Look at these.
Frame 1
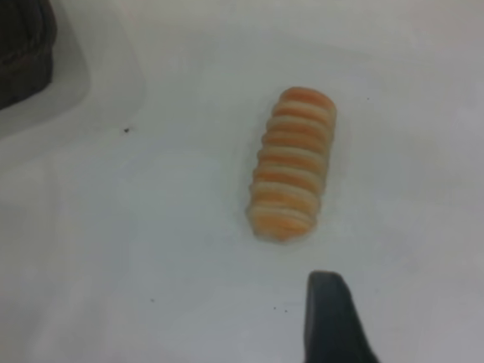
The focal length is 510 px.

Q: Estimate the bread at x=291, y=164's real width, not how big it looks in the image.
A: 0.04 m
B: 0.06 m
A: B
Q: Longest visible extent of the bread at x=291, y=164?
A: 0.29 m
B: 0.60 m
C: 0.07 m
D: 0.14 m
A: D
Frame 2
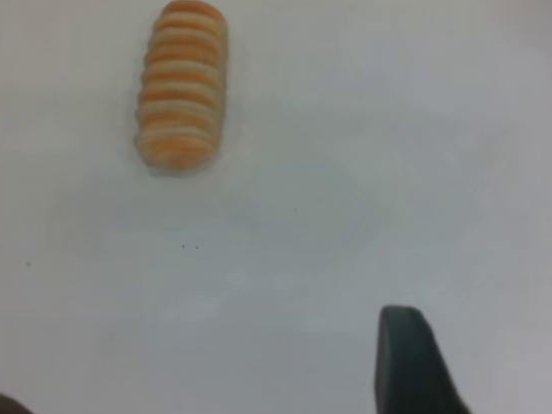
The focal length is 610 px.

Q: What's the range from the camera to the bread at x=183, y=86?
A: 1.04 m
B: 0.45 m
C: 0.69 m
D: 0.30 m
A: B
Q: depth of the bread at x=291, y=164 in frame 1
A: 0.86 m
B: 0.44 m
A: B
